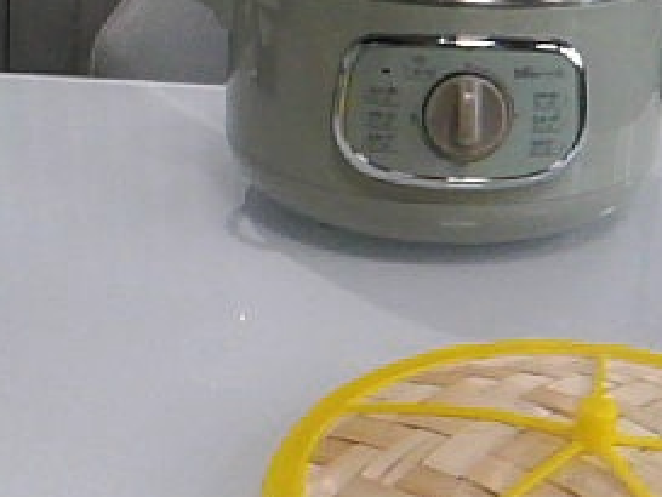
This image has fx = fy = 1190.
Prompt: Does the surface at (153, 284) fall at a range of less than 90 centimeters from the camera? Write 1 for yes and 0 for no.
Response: 1

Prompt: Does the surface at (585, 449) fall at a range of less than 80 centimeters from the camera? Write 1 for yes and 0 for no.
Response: 1

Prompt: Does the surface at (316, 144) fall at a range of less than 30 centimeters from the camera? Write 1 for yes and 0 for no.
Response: 0

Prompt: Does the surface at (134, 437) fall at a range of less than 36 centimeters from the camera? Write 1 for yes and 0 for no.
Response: 0

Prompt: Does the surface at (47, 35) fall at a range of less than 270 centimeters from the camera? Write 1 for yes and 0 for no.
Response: 1

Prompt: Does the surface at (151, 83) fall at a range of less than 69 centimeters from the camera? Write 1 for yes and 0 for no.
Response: 0

